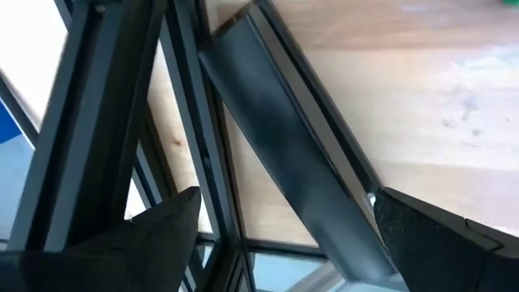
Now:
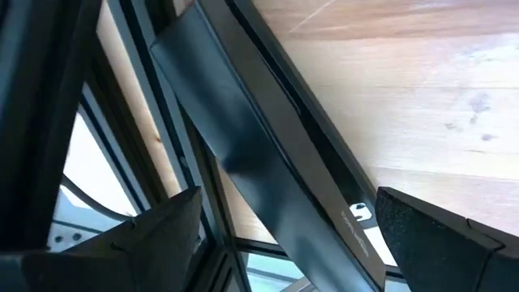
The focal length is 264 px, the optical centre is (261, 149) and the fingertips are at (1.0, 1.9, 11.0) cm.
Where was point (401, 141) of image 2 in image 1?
[404, 137]
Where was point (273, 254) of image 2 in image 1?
[280, 252]
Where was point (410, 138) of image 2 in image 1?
[411, 134]
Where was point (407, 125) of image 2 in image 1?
[409, 122]
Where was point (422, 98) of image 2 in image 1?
[421, 100]
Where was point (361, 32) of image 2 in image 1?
[373, 43]
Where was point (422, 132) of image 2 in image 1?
[422, 129]
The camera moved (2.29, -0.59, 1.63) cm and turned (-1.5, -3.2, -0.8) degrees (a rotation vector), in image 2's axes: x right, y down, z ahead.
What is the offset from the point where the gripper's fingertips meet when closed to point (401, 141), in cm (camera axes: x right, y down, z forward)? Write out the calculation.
In image 1: (404, 137)
Lens distortion: small
With the camera's turn undone = (404, 137) rotated by (1.5, 3.2, 0.8) degrees = (424, 132)
Parallax in x = 424 − 401 = 23 px
Pixels from centre = 424 − 261 = 163 px
Depth = (focal length × move right − pixels from centre × move ahead) ÷ parallax = (264 × 2.29 − 163 × 1.63) ÷ 23 = (604.56 − 265.69) ÷ 23 = 338.87 ÷ 23 = 14.7 cm
Right of the camera = (x − centre x) × depth ÷ focal length = (401 − 261) × 14.7 ÷ 264 = 7.8 cm
Down from the camera = (y − centre y) × depth ÷ focal length = (141 − 149) × 14.7 ÷ 264 = -0.4 cm
From the fingertips = (right, down, depth) − fingertips = (7.8, -0.4, 14.7) − (1.0, 1.9, 11.0) = (6.8, -2.3, 3.7) cm
Between the fingers? no
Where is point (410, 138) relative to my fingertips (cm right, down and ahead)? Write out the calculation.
In image 1: (411, 134)
Lens distortion: small
With the camera's turn undone = (411, 134) rotated by (1.5, 3.2, 0.8) degrees = (432, 129)
Parallax in x = 432 − 410 = 22 px
Pixels from centre = 432 − 261 = 171 px
Depth = (focal length × move right − pixels from centre × move ahead) ÷ parallax = (264 × 2.29 − 171 × 1.63) ÷ 22 = (604.56 − 278.73) ÷ 22 = 325.83 ÷ 22 = 14.8 cm
Right of the camera = (x − centre x) × depth ÷ focal length = (410 − 261) × 14.8 ÷ 264 = 8.4 cm
Down from the camera = (y − centre y) × depth ÷ focal length = (138 − 149) × 14.8 ÷ 264 = -0.6 cm
From the fingertips = (right, down, depth) − fingertips = (8.4, -0.6, 14.8) − (1.0, 1.9, 11.0) = (7.4, -2.5, 3.8) cm
Between the fingers? no
